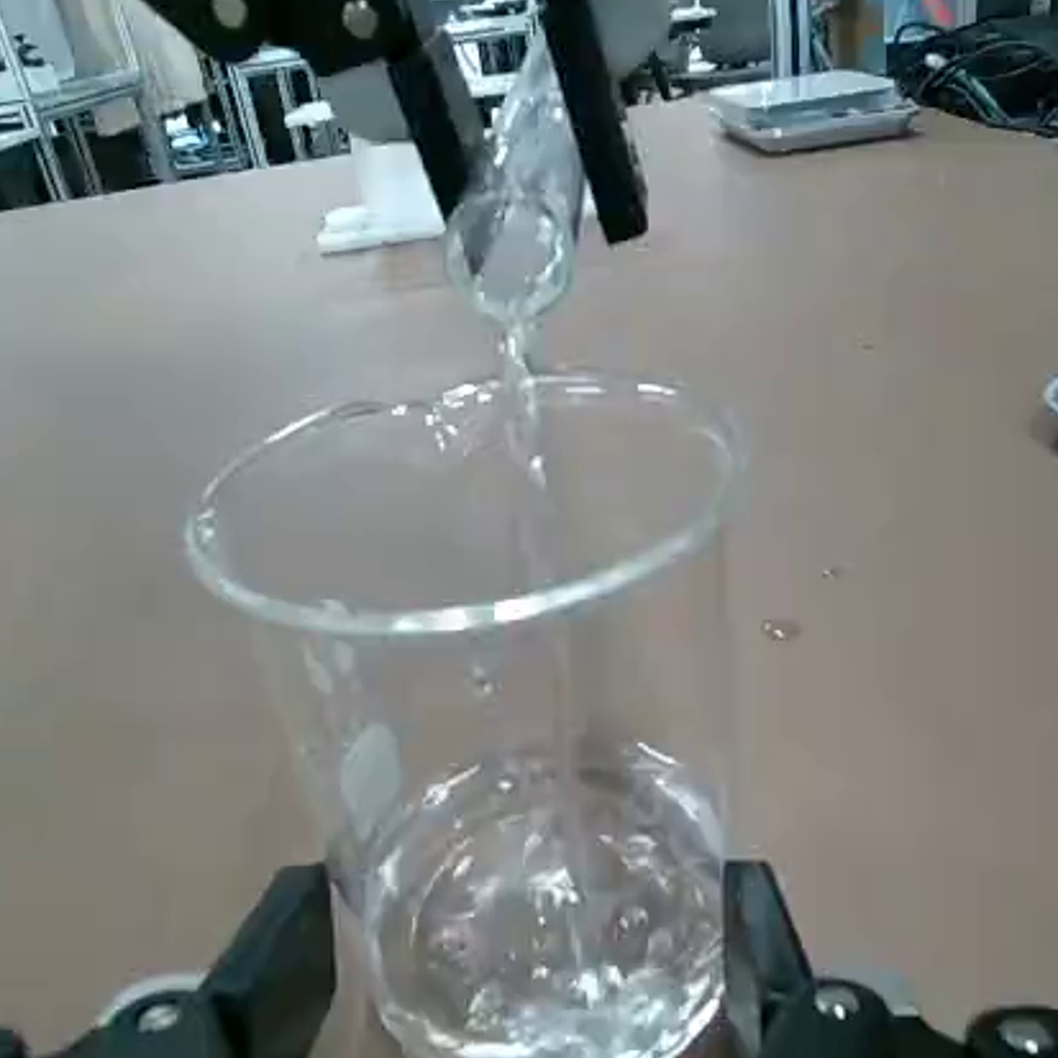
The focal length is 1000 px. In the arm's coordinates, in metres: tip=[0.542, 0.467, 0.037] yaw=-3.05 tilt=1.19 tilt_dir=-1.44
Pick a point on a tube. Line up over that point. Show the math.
Tube: at (516, 208)
Where the gripper would land: (557, 995)
Error right in the picture ≈ 0.006 m (measured parallel to the ground, though from here the point appears left of the landing spot)
Error up in the picture ≈ 0.077 m
Picture right, in the arm's axes = (cos(yaw), sin(yaw)) = (cos(-3.05), sin(-3.05)) = (-0.996, -0.091)
Picture up, in the arm's axes = (-sin(yaw), cos(yaw)) = (0.091, -0.996)
Move = error right * picture right + error up * picture up = 0.006 * (-0.996, -0.091) + 0.077 * (0.091, -0.996) = (0.001, -0.077) m
Goal = tip + move = (0.542, 0.467) + (0.001, -0.077) = (0.543, 0.390) m
Length of the move = sqrt(0.001^2 + (-0.077)^2) = 0.077 m
Lined up before the move (within 0.02 m)? 0.077 >= 0.02, so no
